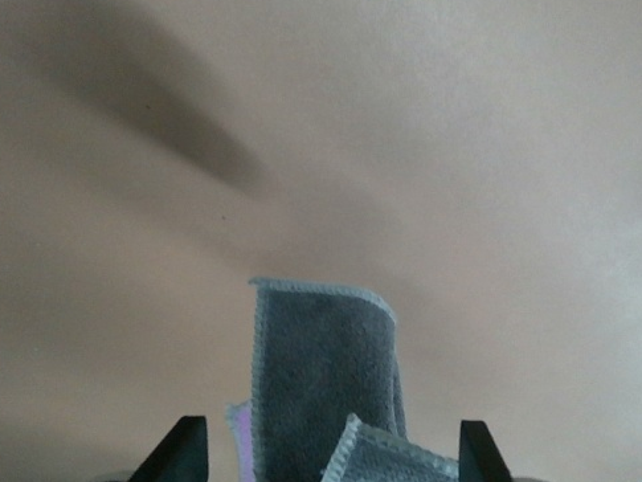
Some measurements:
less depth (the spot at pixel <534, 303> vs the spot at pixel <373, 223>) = spot at pixel <373, 223>
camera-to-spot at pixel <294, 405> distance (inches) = 8.9
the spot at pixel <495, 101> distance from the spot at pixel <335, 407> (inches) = 11.8
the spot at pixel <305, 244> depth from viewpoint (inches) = 18.9
